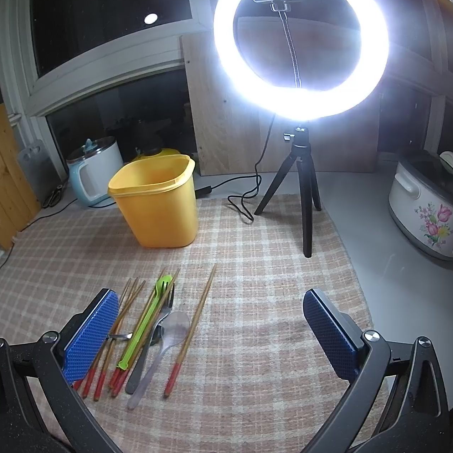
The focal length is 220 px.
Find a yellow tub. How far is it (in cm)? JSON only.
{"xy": [153, 191], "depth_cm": 30.6}
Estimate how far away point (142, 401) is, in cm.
19.8
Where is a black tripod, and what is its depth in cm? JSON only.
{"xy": [299, 154], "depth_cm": 30.5}
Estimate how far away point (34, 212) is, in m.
0.60
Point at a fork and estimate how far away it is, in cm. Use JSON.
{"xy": [133, 382], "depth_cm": 21.8}
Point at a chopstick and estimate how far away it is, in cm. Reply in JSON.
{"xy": [171, 382], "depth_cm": 21.7}
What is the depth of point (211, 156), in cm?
57.7
